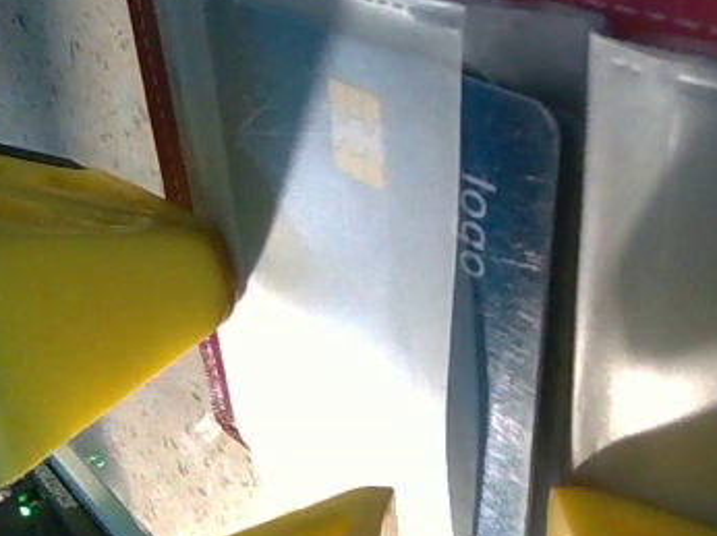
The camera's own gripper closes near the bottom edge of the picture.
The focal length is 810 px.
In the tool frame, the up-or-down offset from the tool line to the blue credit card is 2.2 cm up.
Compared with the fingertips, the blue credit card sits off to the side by 0.3 cm to the right.
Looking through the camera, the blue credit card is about 8.7 cm away.
